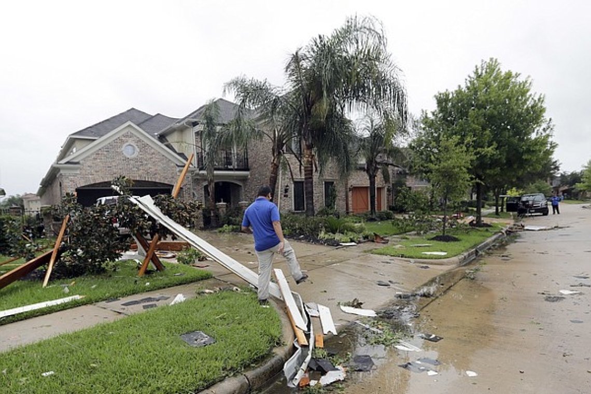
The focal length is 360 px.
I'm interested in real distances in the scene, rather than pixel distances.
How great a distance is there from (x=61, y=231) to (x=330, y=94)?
949cm

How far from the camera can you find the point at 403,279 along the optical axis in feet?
26.8

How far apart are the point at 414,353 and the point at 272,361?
5.68ft

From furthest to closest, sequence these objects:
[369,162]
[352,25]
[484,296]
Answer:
[369,162]
[352,25]
[484,296]

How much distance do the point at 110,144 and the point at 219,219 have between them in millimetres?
6325

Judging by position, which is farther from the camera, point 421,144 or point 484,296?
point 421,144

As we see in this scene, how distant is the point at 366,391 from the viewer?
11.4 ft

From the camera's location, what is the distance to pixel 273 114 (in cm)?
1466

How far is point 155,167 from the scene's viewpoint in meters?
17.7

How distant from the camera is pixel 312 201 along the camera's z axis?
1533cm

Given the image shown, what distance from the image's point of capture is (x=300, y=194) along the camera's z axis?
23.3 meters

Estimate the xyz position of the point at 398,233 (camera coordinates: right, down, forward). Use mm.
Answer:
(4691, 1666, 16562)

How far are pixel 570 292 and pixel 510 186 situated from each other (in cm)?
3748

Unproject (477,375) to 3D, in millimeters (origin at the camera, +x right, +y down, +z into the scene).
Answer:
(1861, 1819, 3711)

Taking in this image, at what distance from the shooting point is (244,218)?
19.1ft

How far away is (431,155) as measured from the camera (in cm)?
1627

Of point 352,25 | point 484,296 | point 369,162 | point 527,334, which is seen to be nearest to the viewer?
point 527,334

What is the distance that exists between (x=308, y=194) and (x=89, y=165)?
9.63 meters

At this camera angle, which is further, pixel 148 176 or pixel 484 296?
pixel 148 176

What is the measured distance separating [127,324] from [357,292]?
13.7ft

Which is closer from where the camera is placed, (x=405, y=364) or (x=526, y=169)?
(x=405, y=364)

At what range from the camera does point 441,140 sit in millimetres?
14211

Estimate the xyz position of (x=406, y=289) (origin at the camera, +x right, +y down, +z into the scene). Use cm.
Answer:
(225, 187, 735)
